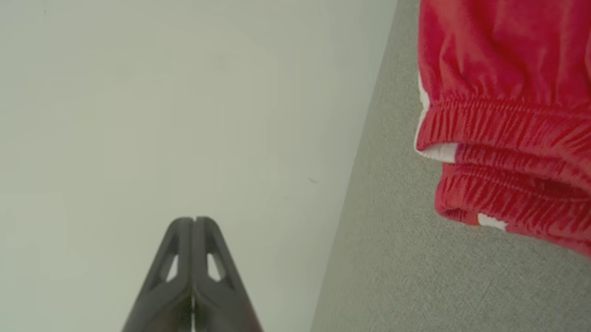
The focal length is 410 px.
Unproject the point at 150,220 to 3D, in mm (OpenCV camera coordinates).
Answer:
(-224, 83, 595)

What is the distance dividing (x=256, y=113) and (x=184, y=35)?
14.0 centimetres

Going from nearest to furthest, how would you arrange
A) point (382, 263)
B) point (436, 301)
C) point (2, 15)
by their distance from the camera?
point (436, 301) < point (382, 263) < point (2, 15)

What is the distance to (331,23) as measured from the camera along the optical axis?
555 mm

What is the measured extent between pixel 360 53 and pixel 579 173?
1.540 feet

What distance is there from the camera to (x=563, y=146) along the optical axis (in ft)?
0.431

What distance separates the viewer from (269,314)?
2.285 feet

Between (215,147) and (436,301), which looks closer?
(436,301)

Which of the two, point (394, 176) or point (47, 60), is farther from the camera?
point (47, 60)

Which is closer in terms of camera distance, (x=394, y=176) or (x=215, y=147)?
(x=394, y=176)

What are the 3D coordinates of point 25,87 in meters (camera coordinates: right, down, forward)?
(-0.362, -0.111, 0.496)

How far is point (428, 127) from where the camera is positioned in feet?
0.617

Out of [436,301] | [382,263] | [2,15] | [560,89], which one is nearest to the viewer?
[560,89]

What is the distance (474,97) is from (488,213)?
46 millimetres

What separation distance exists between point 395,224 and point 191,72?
0.339 metres

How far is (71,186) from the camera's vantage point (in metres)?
0.549

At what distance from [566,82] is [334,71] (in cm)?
43.6

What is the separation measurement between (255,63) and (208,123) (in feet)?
0.332

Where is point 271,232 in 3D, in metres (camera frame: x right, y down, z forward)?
(-0.038, 0.105, 0.644)

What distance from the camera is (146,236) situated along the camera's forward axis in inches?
23.66

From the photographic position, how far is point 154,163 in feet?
1.866

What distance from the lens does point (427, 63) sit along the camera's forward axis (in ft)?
0.657

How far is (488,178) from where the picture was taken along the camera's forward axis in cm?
17.7
